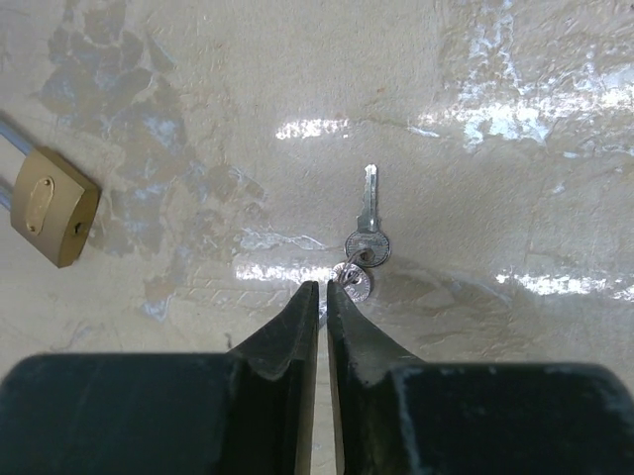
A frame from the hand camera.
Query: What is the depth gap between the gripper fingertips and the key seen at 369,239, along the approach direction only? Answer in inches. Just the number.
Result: 1.2
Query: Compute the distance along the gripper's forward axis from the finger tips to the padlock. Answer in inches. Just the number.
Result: 2.9
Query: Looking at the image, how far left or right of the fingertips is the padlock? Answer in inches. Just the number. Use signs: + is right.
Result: -5.9
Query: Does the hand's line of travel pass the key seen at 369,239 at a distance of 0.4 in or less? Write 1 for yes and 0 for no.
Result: 0
